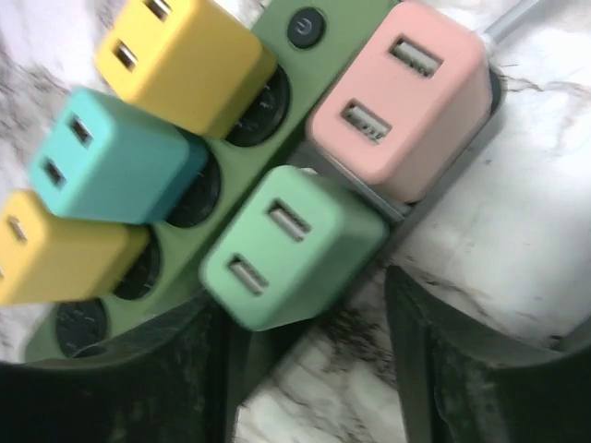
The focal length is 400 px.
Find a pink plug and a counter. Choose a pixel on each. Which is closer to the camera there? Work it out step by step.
Pink plug: pixel (401, 97), depth ≈ 9.8 cm
Counter: pixel (585, 185), depth ≈ 14.2 cm
Depths: 9.8 < 14.2
Closer to the camera: pink plug
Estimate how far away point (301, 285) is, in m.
0.10
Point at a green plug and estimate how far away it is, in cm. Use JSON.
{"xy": [295, 247], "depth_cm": 9.7}
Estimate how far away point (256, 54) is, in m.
0.14
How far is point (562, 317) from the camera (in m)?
0.14
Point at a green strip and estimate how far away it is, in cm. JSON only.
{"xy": [258, 138], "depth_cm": 15.6}
